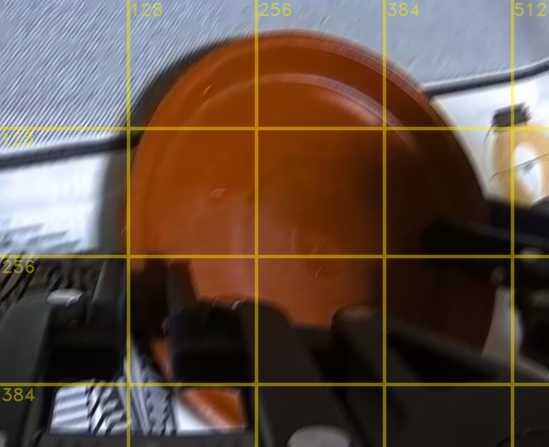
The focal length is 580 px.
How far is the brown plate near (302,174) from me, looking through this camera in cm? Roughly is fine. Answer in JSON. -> {"answer_cm": 19}
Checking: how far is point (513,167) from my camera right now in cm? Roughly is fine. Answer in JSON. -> {"answer_cm": 25}
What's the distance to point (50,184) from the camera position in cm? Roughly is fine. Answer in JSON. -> {"answer_cm": 15}
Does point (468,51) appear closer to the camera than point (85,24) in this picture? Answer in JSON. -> {"answer": false}
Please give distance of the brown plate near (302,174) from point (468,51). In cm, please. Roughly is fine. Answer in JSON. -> {"answer_cm": 12}
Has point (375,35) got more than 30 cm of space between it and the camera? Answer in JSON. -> {"answer": false}
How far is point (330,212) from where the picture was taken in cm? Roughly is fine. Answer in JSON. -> {"answer_cm": 19}
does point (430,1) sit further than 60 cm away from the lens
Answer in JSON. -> {"answer": false}
